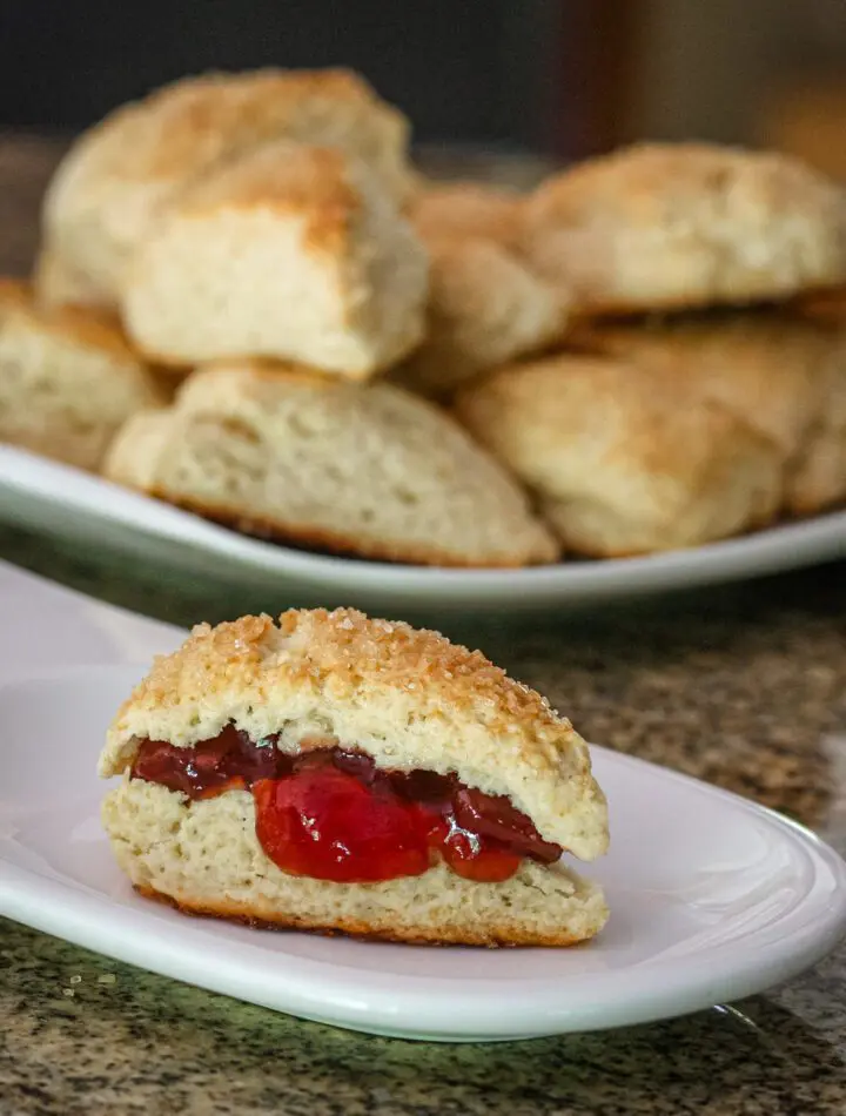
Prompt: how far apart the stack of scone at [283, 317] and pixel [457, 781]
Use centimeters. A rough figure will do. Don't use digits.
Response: twenty-six centimetres

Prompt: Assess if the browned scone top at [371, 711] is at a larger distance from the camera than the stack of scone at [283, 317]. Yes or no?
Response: no

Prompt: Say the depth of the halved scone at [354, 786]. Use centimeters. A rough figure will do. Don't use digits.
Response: forty-seven centimetres

